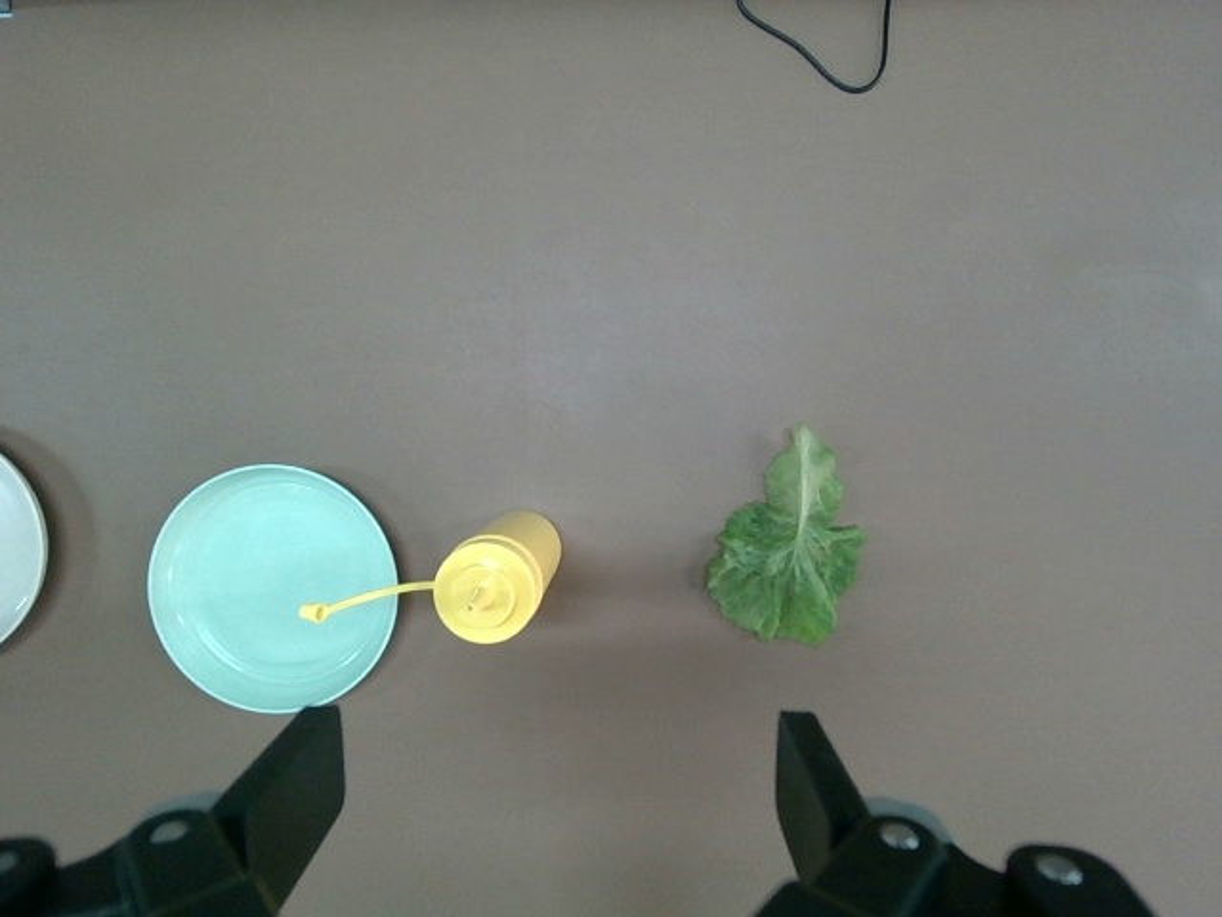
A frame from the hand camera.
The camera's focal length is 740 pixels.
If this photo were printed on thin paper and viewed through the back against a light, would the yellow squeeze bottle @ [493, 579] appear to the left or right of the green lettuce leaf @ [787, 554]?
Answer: Right
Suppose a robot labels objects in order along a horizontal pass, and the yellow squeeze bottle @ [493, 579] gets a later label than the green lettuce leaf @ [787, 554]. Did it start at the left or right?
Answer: Right
